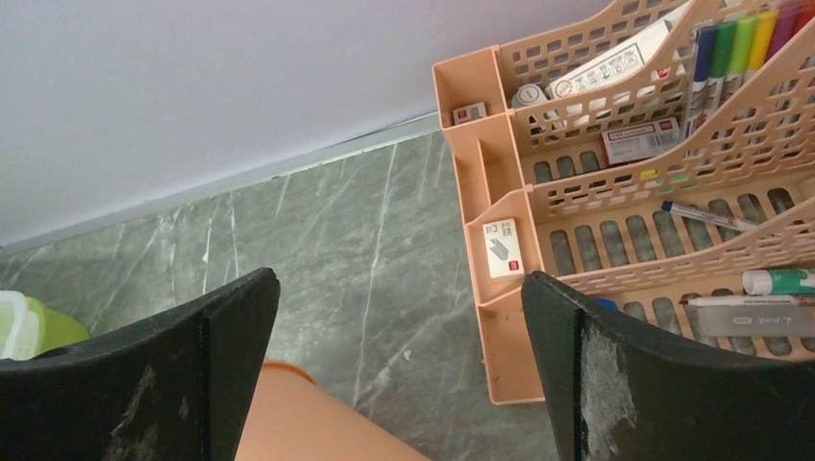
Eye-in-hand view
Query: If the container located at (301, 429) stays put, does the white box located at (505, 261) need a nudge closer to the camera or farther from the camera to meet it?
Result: Closer
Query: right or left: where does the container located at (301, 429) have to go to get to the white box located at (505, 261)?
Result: Right
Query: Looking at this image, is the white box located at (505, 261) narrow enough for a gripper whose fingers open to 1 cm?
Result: No
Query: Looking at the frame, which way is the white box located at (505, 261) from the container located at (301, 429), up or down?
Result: Up
